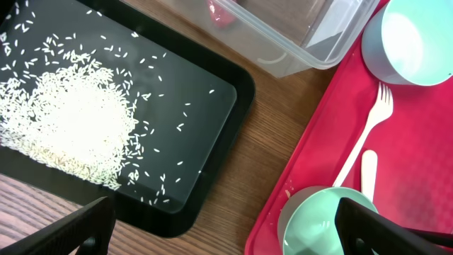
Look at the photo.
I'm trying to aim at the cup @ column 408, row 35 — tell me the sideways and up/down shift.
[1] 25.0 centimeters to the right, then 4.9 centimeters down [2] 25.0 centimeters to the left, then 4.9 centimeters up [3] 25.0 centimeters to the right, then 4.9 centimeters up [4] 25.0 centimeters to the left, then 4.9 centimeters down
[3] 25.0 centimeters to the right, then 4.9 centimeters up
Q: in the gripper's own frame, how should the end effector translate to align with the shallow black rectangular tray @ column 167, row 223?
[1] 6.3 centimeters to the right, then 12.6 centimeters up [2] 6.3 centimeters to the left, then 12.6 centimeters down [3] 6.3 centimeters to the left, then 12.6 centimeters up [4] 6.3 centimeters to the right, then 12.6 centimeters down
[2] 6.3 centimeters to the left, then 12.6 centimeters down
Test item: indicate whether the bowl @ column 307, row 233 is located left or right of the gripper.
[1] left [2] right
[2] right
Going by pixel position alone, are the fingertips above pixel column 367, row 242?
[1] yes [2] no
[1] yes
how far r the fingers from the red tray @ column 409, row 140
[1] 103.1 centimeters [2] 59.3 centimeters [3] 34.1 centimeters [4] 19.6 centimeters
[3] 34.1 centimeters
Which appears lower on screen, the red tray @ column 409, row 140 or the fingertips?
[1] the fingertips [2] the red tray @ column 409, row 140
[1] the fingertips
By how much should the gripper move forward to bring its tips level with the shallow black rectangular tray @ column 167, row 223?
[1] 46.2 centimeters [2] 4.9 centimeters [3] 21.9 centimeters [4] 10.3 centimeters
[4] 10.3 centimeters
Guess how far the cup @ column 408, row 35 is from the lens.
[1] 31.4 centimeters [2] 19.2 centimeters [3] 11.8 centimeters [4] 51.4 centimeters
[1] 31.4 centimeters
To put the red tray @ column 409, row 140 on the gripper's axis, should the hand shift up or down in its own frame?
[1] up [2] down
[2] down
